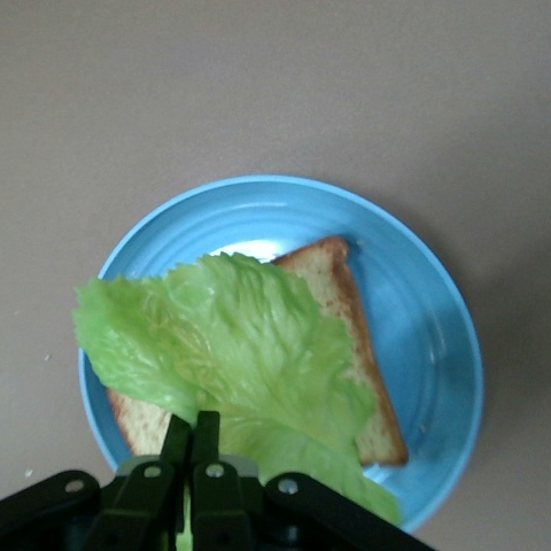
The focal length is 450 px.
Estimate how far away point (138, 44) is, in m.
0.24
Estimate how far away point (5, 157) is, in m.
0.27
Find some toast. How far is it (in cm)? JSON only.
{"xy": [319, 263], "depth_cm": 21.0}
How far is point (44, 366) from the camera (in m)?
0.29
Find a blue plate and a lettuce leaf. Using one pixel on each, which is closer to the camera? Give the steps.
Blue plate: at (261, 217), depth ≈ 22.5 cm
Lettuce leaf: at (227, 333), depth ≈ 15.0 cm
Comparison: 15.0 < 22.5
Closer: lettuce leaf
